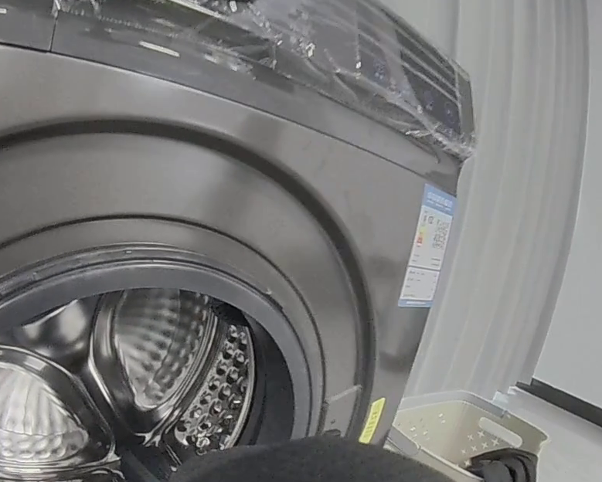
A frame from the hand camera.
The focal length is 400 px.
The depth of the surface at (238, 71) is 9 in.
In the depth comparison of the surface at (189, 171) and the surface at (12, 345), the closer one is the surface at (189, 171).
Seen from the camera, the surface at (464, 371) lies at a depth of 62 in.
Between the surface at (464, 284) and the surface at (542, 344), the one lying at greater depth is the surface at (542, 344).
The surface at (370, 93) has a depth from the camera of 11 in.
The actual distance between the surface at (464, 371) and the surface at (370, 93) is close to 61 in.
